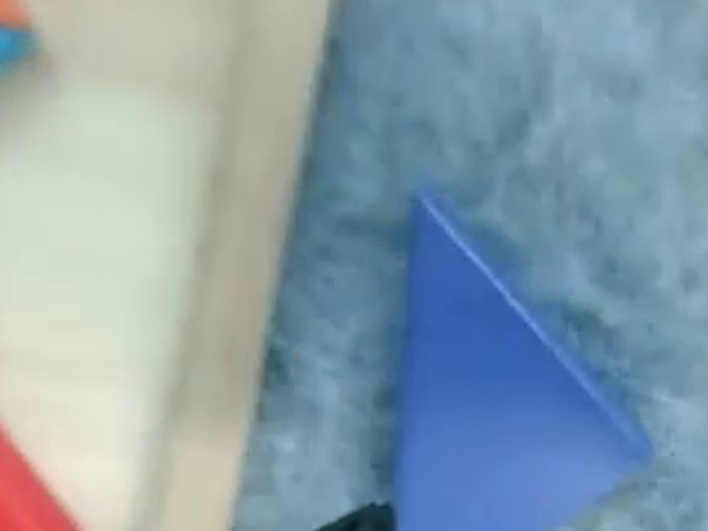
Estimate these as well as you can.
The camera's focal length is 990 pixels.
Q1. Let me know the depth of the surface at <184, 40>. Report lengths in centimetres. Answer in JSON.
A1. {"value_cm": 14.1}

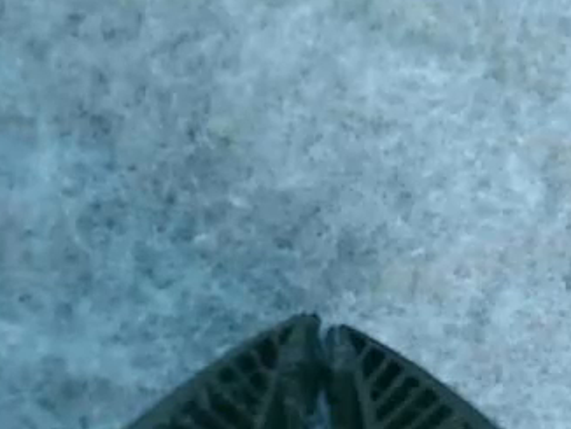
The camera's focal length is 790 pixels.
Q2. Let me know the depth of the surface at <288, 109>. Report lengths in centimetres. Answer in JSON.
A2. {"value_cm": 13.6}

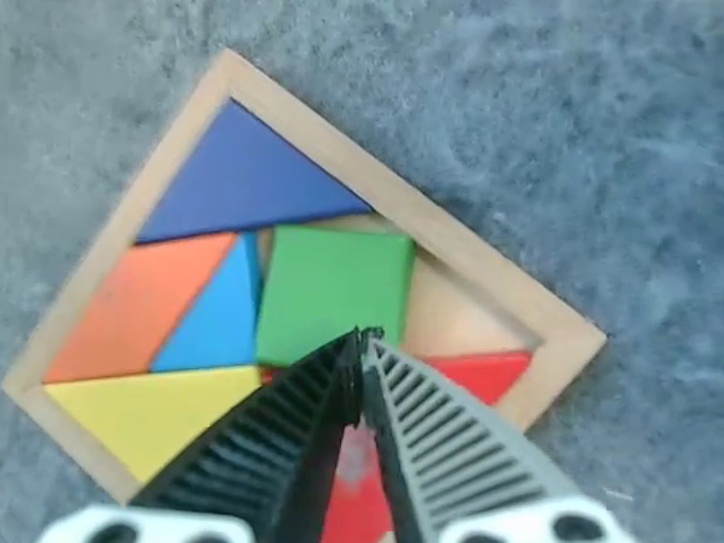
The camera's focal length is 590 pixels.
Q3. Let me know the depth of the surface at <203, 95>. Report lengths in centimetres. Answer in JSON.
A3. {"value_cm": 15.7}

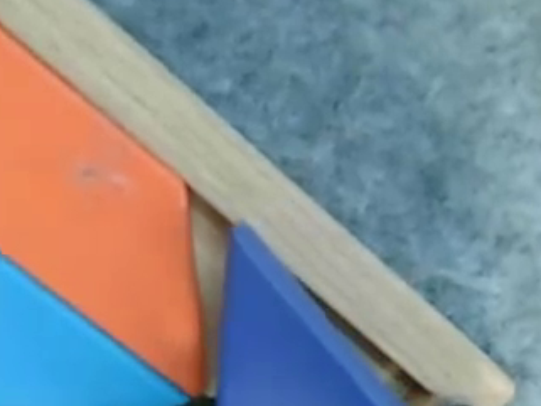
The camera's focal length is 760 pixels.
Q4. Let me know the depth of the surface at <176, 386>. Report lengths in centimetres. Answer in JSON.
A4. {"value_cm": 11.6}

